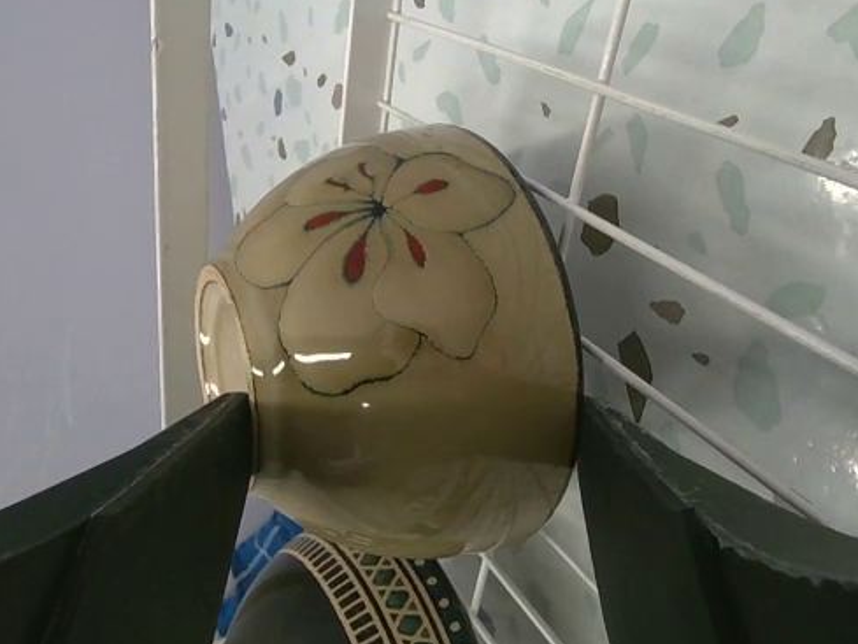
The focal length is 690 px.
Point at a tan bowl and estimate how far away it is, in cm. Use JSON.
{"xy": [385, 307], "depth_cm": 12.8}
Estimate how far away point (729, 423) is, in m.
0.17
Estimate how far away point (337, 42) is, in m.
0.32
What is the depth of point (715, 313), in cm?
17.4
